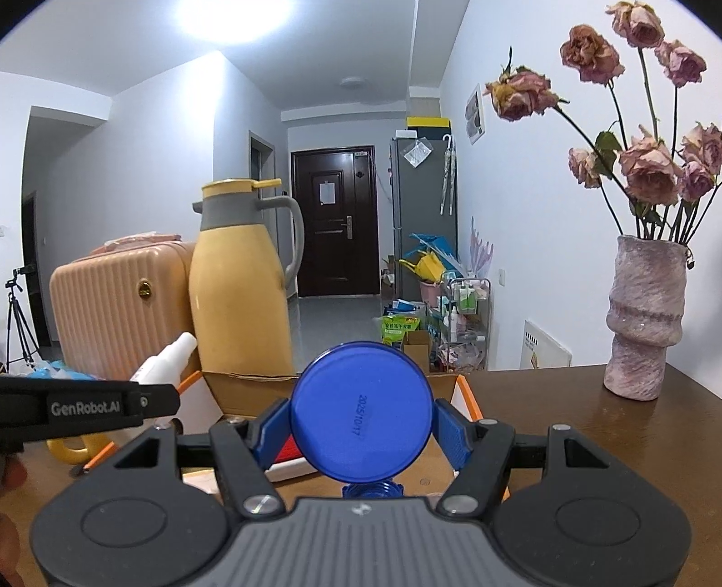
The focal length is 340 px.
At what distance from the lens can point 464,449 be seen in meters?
0.09

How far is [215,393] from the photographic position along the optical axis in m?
0.40

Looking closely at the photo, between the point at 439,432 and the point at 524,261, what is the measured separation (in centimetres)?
147.9

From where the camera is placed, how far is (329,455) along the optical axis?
0.12 meters

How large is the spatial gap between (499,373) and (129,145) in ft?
11.39

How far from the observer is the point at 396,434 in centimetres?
12.4

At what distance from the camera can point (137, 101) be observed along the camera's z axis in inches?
92.55

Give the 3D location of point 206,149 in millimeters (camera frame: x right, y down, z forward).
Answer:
(-1264, -1217, 2413)

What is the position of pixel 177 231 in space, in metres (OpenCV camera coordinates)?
(-1.547, -0.555, 2.548)

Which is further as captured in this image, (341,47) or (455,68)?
(341,47)

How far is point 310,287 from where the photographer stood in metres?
4.71

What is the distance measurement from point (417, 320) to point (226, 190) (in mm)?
2368

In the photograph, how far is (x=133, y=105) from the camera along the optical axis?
2361mm

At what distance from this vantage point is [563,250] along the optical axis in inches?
40.71

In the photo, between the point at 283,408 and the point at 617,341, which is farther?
the point at 617,341

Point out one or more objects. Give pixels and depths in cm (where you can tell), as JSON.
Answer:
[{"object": "round blue lid-like container", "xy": [362, 416], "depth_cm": 12.9}, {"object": "blue cap", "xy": [373, 489]}, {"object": "brown table", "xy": [566, 407], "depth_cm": 38.8}]

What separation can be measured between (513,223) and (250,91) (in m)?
3.11

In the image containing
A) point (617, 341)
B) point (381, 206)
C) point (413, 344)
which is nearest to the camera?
point (617, 341)
